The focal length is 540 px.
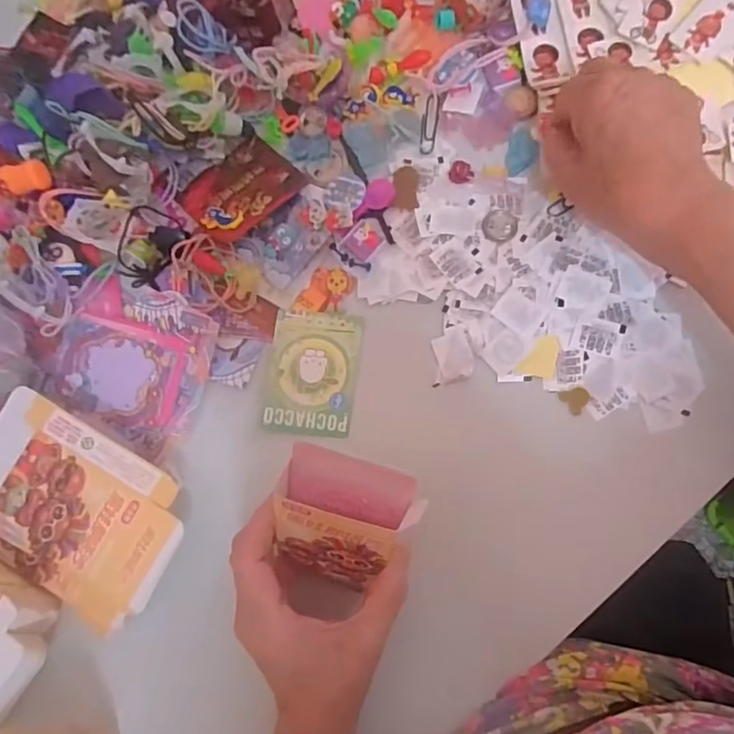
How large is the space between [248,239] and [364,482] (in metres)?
0.217

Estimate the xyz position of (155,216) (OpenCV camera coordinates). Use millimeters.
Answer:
(-152, -106, 424)

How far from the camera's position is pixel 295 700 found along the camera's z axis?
275 millimetres

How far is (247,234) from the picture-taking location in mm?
408

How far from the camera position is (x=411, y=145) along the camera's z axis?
41.3cm

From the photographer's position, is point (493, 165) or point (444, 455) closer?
point (444, 455)

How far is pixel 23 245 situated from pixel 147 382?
0.120 m

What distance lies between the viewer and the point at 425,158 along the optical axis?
0.410m

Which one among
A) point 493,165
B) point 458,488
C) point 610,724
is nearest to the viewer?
point 610,724

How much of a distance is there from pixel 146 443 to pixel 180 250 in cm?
13.8

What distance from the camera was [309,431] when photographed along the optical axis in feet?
1.223

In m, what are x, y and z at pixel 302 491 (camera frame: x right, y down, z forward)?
(-0.033, 0.067, 0.284)

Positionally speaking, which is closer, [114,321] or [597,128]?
[597,128]

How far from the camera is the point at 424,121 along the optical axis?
41.8 cm

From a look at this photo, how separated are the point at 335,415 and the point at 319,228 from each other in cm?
13.2

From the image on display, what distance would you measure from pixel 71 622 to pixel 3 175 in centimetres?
30.6

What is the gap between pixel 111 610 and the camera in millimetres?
341

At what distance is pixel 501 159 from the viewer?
402 mm

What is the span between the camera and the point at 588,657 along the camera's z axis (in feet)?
1.009

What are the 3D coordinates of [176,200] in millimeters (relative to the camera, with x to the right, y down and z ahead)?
(-136, -117, 423)

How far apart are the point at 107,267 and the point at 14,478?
158 millimetres

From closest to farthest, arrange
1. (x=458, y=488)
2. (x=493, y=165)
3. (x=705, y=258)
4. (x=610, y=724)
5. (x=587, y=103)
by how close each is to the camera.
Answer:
(x=610, y=724)
(x=705, y=258)
(x=587, y=103)
(x=458, y=488)
(x=493, y=165)
